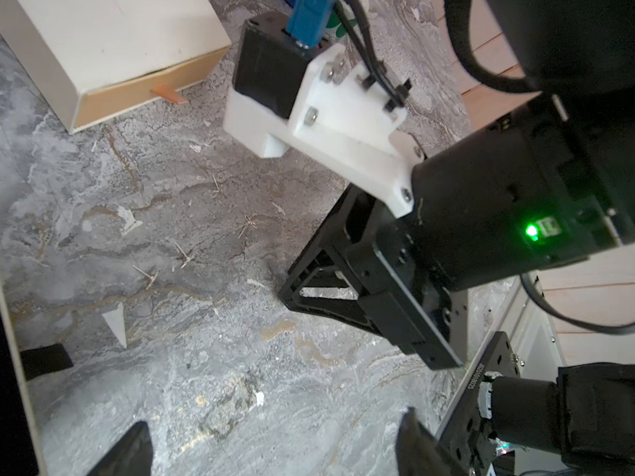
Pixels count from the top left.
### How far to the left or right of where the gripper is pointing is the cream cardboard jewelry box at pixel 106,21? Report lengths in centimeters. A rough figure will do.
7 to the left

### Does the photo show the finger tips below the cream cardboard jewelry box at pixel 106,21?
yes

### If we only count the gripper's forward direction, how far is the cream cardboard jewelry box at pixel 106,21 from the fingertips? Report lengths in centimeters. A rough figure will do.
10

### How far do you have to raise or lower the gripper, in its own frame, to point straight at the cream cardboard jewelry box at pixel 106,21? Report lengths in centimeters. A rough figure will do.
11 up

